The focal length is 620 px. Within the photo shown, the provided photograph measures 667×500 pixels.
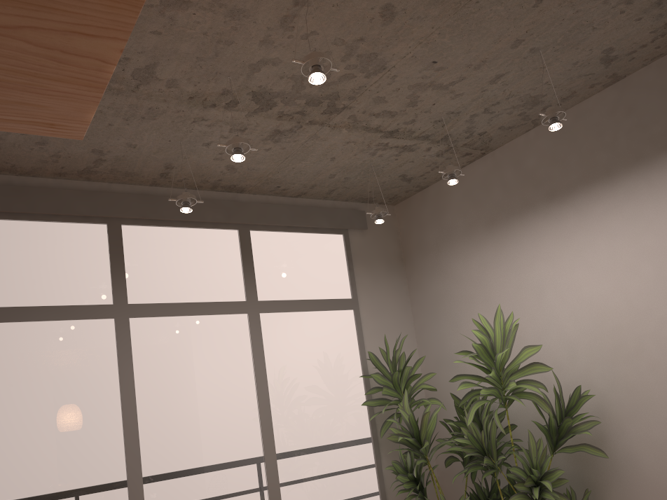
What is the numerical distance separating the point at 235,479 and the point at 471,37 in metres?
3.32

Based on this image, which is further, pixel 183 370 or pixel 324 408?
pixel 324 408

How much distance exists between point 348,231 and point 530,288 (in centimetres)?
174

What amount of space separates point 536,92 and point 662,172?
0.92m

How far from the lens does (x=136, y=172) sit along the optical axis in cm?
446

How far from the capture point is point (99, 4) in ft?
5.12

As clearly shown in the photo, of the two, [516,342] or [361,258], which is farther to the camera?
[361,258]

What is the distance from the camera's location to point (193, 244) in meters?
4.78

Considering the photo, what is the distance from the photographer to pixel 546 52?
11.9ft

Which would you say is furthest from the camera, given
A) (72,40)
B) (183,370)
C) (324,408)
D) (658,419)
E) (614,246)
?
(324,408)

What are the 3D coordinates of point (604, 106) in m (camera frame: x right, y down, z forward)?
(1.79, -0.95, 4.19)

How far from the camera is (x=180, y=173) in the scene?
4.58m

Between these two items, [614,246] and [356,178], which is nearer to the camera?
[614,246]

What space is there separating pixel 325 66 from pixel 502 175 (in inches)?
79.9

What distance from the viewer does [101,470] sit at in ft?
13.0

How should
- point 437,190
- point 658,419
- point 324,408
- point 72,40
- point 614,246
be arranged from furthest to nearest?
1. point 437,190
2. point 324,408
3. point 614,246
4. point 658,419
5. point 72,40

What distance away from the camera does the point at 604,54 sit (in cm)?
375

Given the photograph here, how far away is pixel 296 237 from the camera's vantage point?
5298 millimetres

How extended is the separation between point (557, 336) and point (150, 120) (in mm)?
3096

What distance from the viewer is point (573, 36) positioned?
350cm

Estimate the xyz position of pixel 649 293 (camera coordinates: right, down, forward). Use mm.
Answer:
(1973, 270, 3856)

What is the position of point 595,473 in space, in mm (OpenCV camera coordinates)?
(1787, 1517, 4091)

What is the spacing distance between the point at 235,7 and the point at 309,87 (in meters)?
0.83
